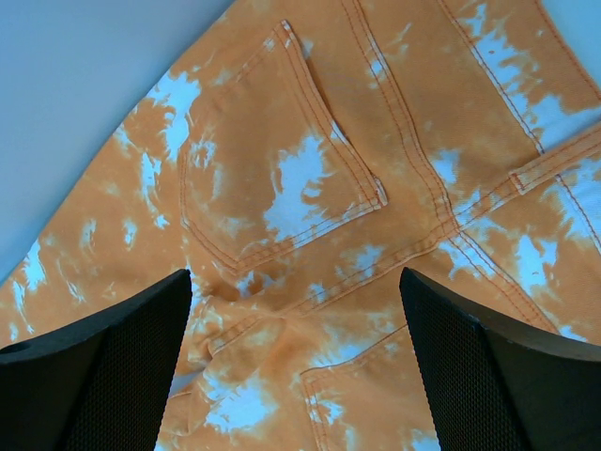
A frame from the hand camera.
nearest to cam (the point at [404, 176]|the point at [157, 398]): point at [157, 398]
distance the point at [439, 189] to the point at [479, 389] (inches): 5.8
the point at [479, 389] depth from viewpoint (inches): 3.4
Euclidean the point at [157, 398]–the point at [404, 176] (inches): 7.1
depth to the point at [439, 189] (inches): 8.5
the point at [34, 34] depth from viewpoint (inches): 8.4
lens-to-point at [269, 409] distance (inches): 12.1
